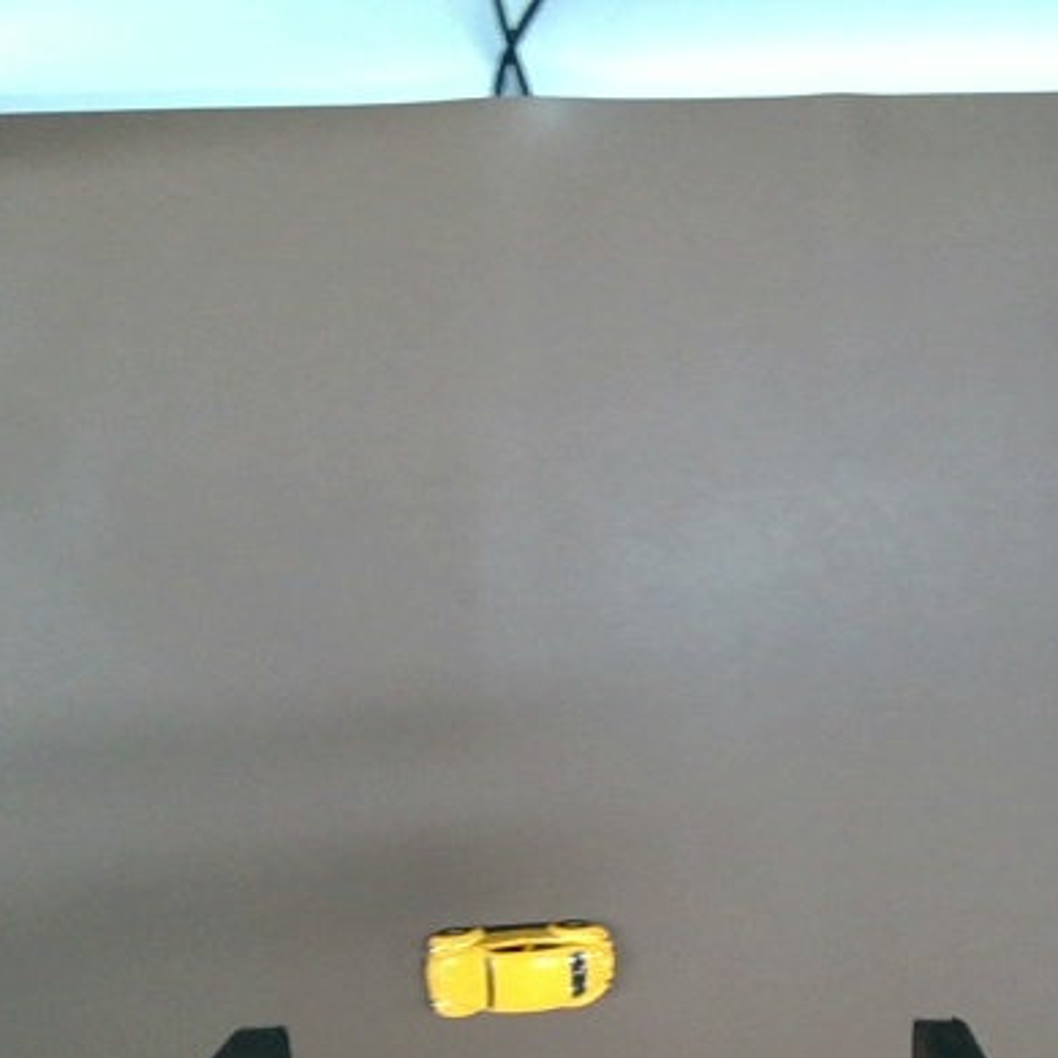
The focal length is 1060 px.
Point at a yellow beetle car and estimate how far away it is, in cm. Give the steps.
Position in the image: (518, 966)
Edges: (425, 975), (615, 964)
Span in pixels = √((615 − 425)² + (975 − 964)²) = 190 px
True span ≈ 10.7 cm
Distance from the camera = focal length × true span ÷ span in pixels = 1060 × 10.7 ÷ 190 = 59.7 cm
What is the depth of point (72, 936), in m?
0.60
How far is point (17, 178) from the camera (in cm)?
57.8
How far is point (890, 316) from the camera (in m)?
0.62
